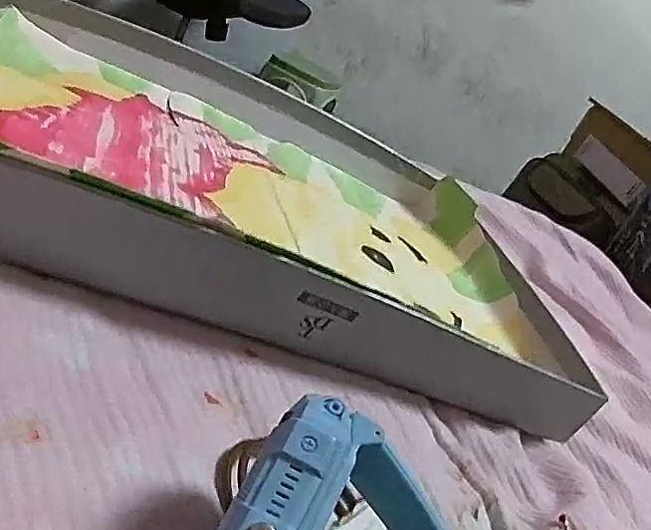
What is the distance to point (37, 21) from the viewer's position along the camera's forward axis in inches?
13.08

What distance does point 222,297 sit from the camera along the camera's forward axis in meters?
0.19

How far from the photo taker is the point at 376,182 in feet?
1.53

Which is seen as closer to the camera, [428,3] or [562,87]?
[428,3]

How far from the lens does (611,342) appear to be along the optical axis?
0.44m

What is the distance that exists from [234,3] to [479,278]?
1.29m

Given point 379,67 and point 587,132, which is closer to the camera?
point 587,132

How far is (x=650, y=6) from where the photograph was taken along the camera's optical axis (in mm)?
2372

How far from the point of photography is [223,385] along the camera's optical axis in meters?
0.19

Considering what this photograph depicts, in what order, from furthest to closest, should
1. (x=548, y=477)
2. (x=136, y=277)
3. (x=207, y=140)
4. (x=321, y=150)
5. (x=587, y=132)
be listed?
(x=587, y=132), (x=321, y=150), (x=207, y=140), (x=548, y=477), (x=136, y=277)

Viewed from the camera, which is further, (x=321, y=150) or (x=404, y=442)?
(x=321, y=150)

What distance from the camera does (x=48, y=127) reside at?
25.6 centimetres

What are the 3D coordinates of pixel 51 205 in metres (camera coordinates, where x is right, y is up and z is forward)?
(-0.075, 0.019, 0.160)

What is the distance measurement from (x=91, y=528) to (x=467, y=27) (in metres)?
2.45

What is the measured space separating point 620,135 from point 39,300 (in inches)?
69.50

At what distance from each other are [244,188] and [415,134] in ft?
7.39

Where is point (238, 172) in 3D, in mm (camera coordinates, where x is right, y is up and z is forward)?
(-46, 50, 327)

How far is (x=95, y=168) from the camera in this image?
0.25 metres

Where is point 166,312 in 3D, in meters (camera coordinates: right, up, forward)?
(-0.052, -0.015, 0.198)

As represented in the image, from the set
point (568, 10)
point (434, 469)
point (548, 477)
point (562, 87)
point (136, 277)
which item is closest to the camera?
point (136, 277)

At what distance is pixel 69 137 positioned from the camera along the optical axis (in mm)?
258

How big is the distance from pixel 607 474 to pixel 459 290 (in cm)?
14.7

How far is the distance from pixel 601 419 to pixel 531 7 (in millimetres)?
2343
